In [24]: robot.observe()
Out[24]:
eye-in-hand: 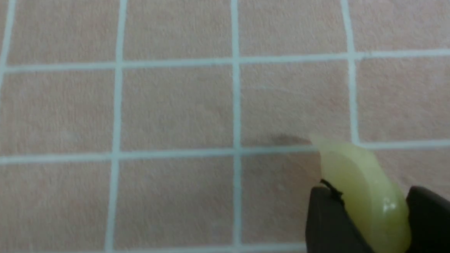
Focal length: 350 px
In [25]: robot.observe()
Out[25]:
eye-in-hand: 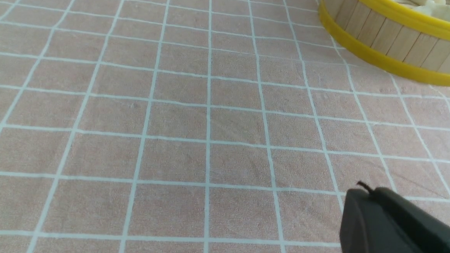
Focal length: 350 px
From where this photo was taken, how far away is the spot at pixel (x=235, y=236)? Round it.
9 inches.
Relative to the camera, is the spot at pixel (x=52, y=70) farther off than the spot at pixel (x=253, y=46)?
Nope.
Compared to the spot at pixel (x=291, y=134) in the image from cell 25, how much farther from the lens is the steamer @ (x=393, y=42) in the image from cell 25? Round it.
3 inches.
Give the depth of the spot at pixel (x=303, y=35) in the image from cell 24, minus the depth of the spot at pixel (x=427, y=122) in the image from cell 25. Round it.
-7 inches.
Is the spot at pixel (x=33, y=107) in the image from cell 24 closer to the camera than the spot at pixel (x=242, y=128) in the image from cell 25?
Yep.
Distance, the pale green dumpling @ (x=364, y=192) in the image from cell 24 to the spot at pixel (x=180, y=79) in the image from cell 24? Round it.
4 inches.
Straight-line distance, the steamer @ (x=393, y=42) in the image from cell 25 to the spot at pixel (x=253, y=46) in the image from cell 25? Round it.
6 inches.
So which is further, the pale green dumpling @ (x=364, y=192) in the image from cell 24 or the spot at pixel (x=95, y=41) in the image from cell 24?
The spot at pixel (x=95, y=41) in the image from cell 24.
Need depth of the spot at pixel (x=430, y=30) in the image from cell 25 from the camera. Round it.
14 inches.
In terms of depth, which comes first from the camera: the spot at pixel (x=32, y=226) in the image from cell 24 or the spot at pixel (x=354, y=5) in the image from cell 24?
The spot at pixel (x=32, y=226) in the image from cell 24.
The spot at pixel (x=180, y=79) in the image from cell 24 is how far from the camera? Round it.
6 inches.
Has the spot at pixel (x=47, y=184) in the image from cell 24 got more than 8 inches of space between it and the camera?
Nope.
